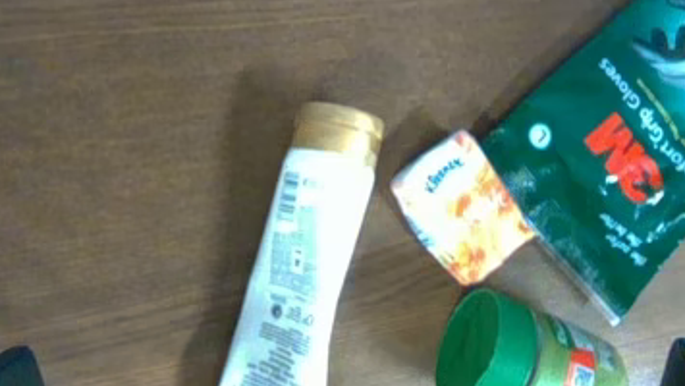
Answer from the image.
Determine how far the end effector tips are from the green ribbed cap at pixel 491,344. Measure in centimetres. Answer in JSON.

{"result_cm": 24.0}

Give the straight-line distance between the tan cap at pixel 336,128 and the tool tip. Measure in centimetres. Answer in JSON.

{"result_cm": 23.3}

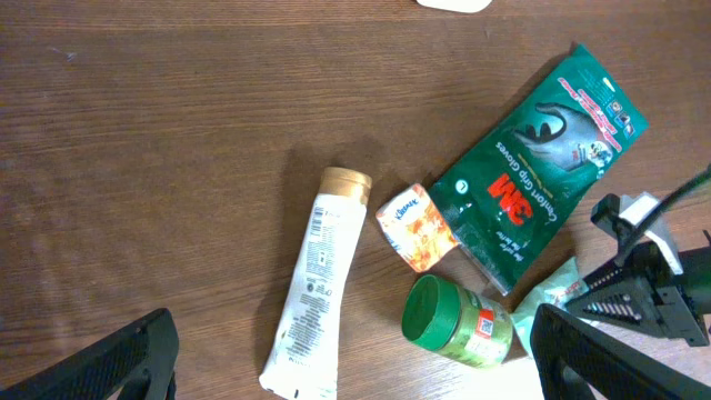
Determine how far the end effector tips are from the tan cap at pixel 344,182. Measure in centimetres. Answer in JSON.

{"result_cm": 23.2}

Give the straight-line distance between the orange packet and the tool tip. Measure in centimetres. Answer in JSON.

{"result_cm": 26.4}

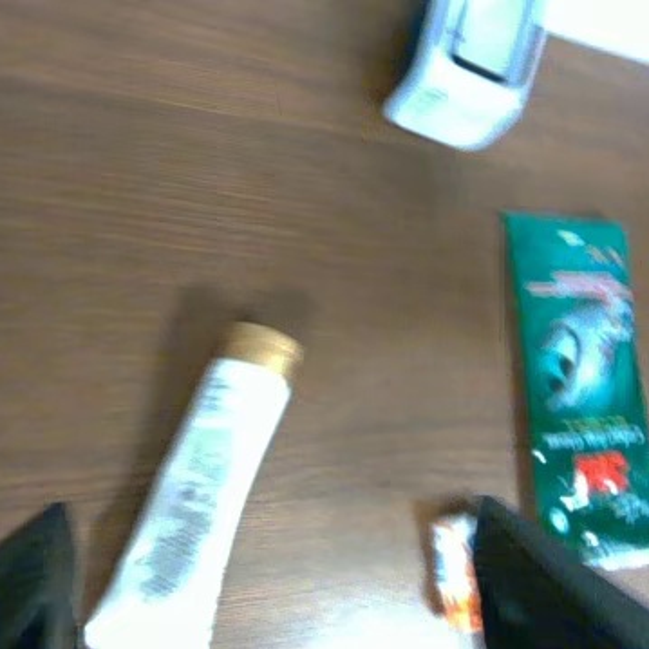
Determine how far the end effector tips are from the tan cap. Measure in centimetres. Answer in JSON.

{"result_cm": 26.7}

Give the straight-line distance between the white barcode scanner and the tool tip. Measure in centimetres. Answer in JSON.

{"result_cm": 42.6}

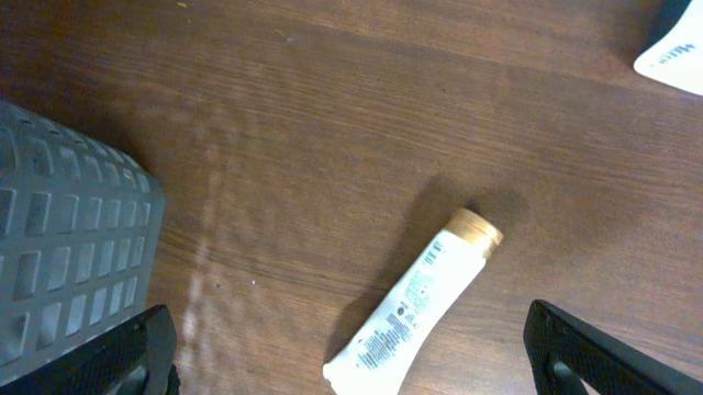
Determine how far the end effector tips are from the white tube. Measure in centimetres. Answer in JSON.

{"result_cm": 24.8}

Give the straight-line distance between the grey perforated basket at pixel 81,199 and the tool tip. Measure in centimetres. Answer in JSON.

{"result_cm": 23.0}

